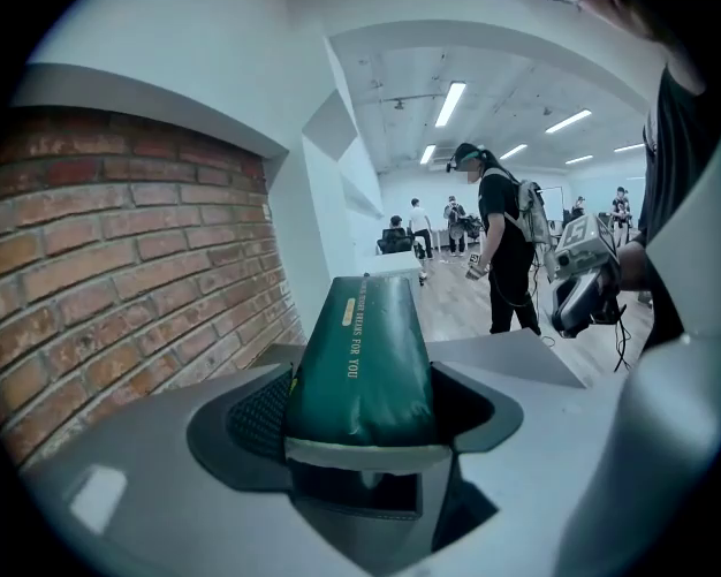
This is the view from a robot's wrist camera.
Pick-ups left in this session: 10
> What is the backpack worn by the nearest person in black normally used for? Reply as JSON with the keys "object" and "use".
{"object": "backpack", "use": "carrying things on the back"}
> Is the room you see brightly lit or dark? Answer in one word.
Bright
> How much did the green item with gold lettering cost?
Can't tell from the photo
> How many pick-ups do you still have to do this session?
10 pick-ups
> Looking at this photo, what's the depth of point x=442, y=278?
309.4 cm.
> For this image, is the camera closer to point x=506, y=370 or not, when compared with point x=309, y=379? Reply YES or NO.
NO.
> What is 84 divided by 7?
It's 12
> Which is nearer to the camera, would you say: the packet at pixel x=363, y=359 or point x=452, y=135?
The packet at pixel x=363, y=359.
